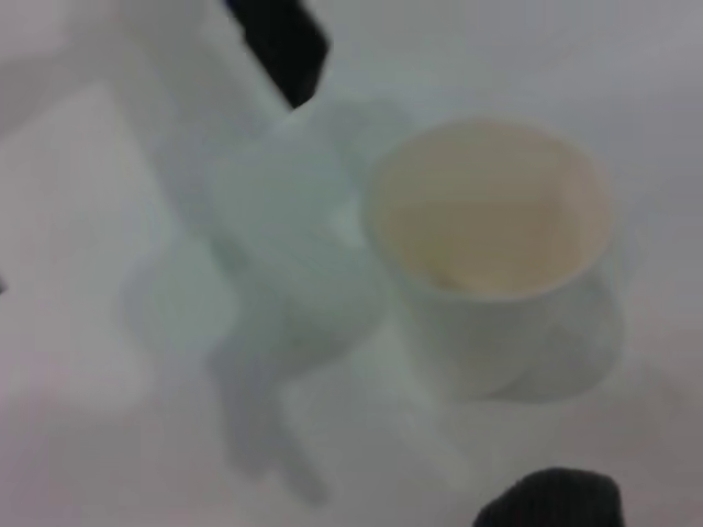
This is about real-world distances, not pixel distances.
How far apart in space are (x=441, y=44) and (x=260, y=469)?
260 millimetres

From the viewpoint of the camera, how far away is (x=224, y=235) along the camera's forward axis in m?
0.318

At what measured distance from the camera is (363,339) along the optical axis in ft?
0.919

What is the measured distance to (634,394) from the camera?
0.849 ft

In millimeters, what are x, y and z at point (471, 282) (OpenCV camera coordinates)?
(48, 7, 280)

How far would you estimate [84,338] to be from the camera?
290 mm

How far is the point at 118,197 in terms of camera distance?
0.337m

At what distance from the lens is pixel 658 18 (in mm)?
386

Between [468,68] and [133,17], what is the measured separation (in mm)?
215

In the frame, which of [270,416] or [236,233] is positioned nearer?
[270,416]

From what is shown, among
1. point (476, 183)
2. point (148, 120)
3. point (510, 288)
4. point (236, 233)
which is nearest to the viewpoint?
point (476, 183)

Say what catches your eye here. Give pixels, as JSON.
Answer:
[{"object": "cup", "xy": [489, 247]}]

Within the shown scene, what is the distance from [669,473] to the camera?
24.1cm

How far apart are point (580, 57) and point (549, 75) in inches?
0.88

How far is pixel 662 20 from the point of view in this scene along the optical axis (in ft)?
1.261

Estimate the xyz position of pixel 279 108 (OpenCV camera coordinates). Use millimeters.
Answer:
(-44, -86, 366)

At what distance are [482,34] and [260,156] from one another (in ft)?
0.498

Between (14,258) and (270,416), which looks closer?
(270,416)
